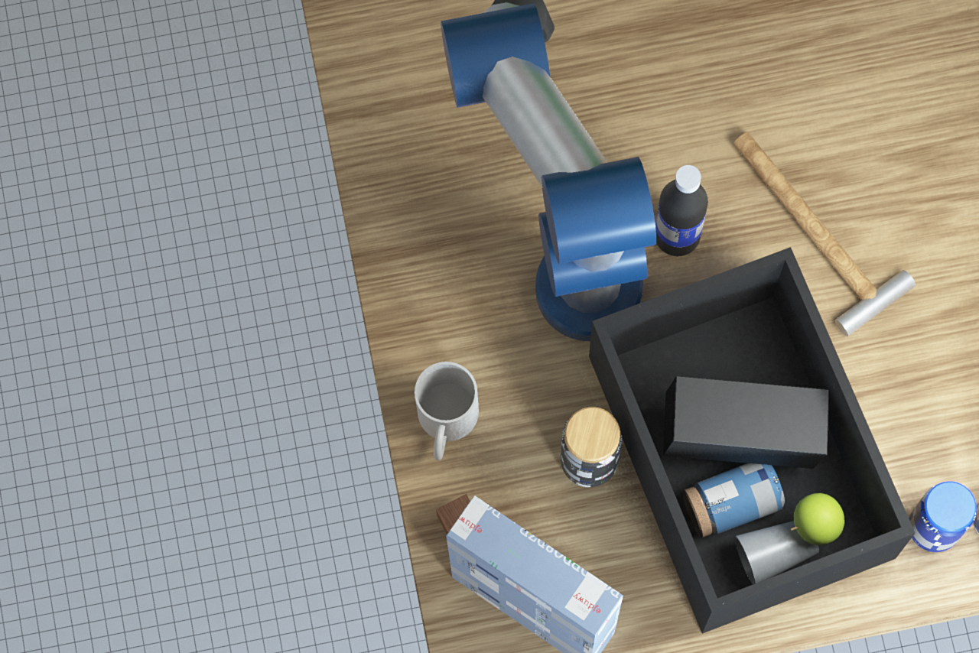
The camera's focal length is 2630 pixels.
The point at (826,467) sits 330 centimeters from the camera.
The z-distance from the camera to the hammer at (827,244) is 336 centimeters.
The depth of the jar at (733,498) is 322 centimeters.
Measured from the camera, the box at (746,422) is 318 centimeters away.
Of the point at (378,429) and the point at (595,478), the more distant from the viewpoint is the point at (378,429).
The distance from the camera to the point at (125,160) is 434 centimeters.
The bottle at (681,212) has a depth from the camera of 323 centimeters.
